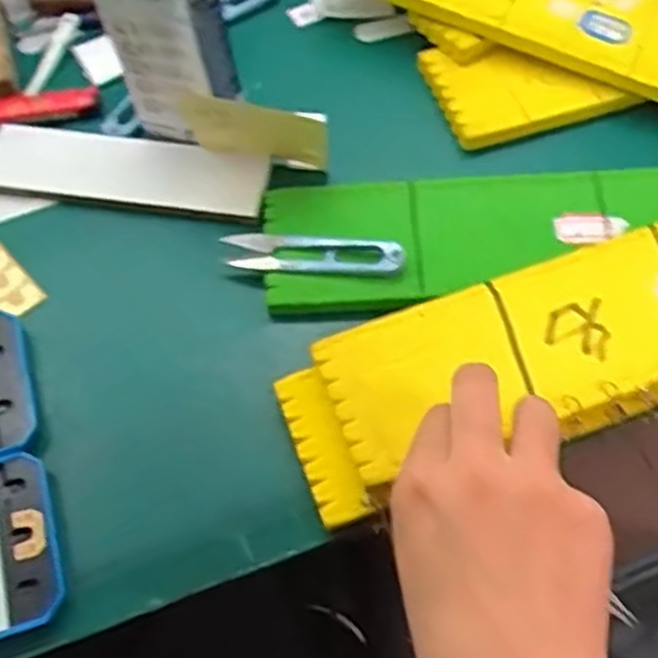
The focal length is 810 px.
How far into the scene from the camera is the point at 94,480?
414 millimetres

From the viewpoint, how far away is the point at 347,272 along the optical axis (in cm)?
45.0

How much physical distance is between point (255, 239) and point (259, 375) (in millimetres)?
80

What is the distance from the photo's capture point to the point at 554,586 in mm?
289

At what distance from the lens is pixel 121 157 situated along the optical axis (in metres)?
0.489

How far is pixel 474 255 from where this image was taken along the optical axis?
494 mm

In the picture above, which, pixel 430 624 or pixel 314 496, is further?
pixel 314 496

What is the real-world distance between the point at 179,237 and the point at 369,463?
0.180 m

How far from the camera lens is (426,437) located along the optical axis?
0.341 metres

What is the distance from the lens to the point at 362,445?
39.0 cm

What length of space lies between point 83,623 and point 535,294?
0.273 metres

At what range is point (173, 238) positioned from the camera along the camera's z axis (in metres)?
0.472

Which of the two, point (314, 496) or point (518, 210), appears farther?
point (518, 210)

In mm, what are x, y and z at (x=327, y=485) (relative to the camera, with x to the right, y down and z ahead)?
(-1, 76, 392)

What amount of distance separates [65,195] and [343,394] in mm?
211

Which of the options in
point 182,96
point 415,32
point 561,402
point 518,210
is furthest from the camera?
point 415,32

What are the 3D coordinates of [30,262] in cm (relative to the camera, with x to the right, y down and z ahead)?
(-17.5, -3.9, 47.6)

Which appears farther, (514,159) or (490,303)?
(514,159)

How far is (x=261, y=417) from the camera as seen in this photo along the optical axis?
0.430 m

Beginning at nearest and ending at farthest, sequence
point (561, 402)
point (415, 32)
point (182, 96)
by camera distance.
point (561, 402), point (182, 96), point (415, 32)

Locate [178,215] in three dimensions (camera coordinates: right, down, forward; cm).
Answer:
(-8.8, -6.7, 47.7)

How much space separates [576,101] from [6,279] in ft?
1.203

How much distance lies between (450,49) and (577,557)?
0.355m
